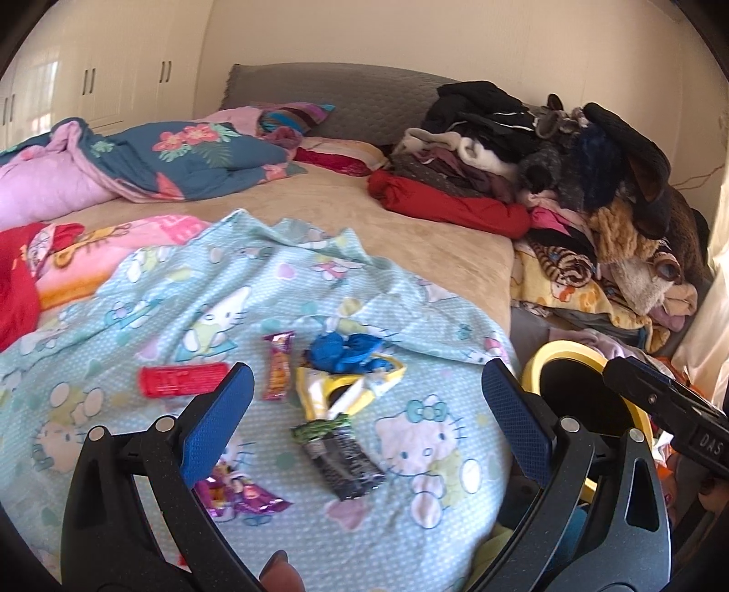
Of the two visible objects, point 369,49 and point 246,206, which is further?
point 369,49

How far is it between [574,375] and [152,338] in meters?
0.604

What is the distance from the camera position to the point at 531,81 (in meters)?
1.063

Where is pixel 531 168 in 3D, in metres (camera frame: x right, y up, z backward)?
(0.547, 0.397, -0.738)

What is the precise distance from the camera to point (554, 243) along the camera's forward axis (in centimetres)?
76.8

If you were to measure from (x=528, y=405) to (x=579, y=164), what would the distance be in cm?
99.0

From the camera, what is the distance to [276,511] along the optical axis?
15.6cm

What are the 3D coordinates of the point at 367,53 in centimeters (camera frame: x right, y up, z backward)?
(2.3, 152.8, -133.3)

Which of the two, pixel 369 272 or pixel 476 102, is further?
pixel 476 102

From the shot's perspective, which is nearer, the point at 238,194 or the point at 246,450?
the point at 246,450

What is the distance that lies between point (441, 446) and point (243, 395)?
206 mm

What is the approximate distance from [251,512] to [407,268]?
0.462 metres

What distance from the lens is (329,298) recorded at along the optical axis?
0.375 m

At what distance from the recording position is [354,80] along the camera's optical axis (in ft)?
4.276

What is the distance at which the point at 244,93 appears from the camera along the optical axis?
1530 mm

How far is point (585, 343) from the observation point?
0.655 m

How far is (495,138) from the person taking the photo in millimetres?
804
